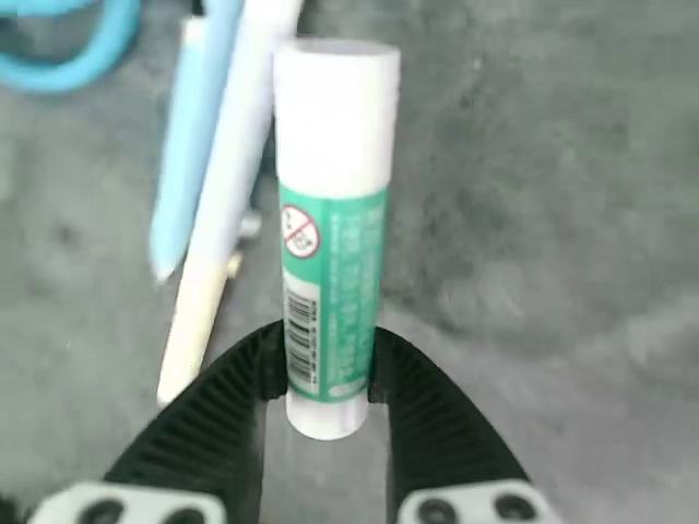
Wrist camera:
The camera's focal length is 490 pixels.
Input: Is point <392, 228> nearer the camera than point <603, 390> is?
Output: Yes.
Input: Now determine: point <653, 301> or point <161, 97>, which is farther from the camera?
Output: Point <653, 301>.
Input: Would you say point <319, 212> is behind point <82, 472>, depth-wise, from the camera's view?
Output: No.
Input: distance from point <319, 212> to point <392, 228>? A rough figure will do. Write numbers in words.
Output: Fifty-two millimetres.
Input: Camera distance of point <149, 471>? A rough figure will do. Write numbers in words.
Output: Seventy-eight millimetres.
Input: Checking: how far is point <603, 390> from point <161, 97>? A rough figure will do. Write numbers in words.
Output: One hundred sixty-three millimetres.
